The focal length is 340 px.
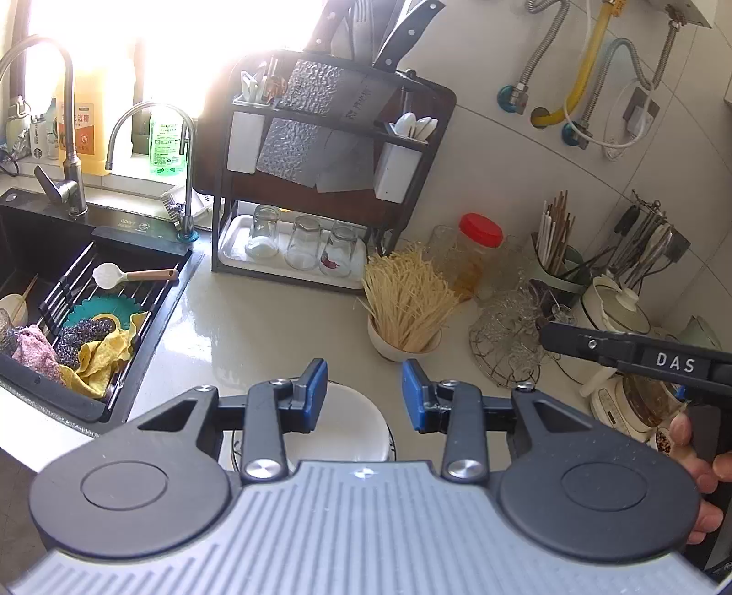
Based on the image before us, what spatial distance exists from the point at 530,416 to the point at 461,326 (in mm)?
588

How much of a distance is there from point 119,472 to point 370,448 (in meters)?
0.33

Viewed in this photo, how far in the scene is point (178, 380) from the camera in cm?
38.7

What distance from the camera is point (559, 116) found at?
0.49m

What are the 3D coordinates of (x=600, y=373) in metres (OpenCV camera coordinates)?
(0.453, 0.166, 0.538)

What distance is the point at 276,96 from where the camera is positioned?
382 mm

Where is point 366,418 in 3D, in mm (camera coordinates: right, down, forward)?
(0, 140, 353)

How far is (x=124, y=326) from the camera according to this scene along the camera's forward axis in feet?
1.59

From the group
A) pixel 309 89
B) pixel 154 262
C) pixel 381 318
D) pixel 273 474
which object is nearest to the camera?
pixel 273 474

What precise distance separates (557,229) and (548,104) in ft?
0.79

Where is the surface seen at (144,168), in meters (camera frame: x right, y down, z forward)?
(-0.509, -0.275, 0.636)

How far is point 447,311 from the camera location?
20.32 inches

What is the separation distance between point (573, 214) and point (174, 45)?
96.7 centimetres

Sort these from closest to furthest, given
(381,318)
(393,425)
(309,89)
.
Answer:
(309,89) < (393,425) < (381,318)

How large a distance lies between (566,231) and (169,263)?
742 mm

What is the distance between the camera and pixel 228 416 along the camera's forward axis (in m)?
0.09

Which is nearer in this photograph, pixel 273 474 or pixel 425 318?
pixel 273 474

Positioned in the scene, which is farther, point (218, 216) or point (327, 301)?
point (327, 301)

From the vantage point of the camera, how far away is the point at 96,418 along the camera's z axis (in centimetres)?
30.0

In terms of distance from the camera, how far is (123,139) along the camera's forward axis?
1.942ft

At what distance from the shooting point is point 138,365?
1.239 feet

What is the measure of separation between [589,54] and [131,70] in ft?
2.98

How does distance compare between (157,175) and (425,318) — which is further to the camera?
(157,175)
